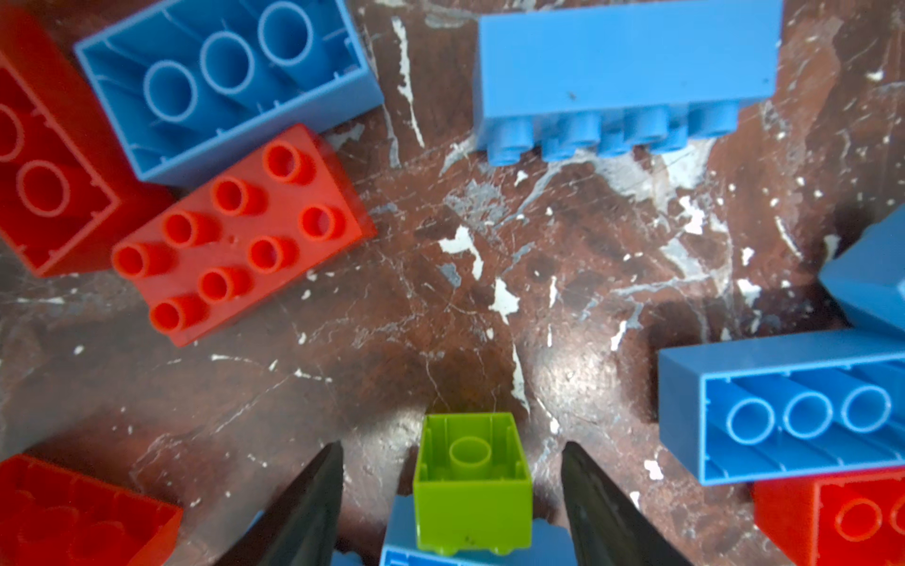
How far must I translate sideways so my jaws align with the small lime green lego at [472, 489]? 7 mm to the right
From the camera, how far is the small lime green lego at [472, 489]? 85 mm
